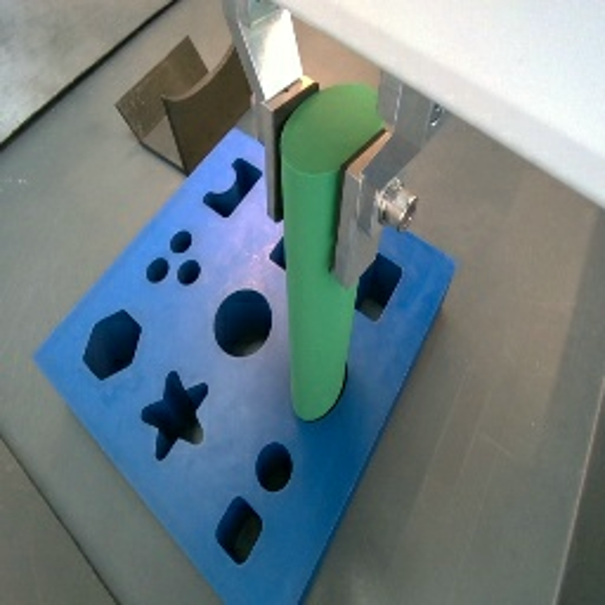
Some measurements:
### In this image, which is closer: the surface at (x=272, y=577) or the surface at (x=376, y=199)?
The surface at (x=376, y=199)

### The surface at (x=452, y=265): more than 8 inches from the lens or not?
Yes

### Could you check which is nearer to the camera, the surface at (x=542, y=374) or the surface at (x=93, y=157)?
The surface at (x=542, y=374)

### quick q: the surface at (x=592, y=384) under 20 inches from the cam?
Yes

### quick q: the surface at (x=428, y=355) under 5 inches from the cam?
No

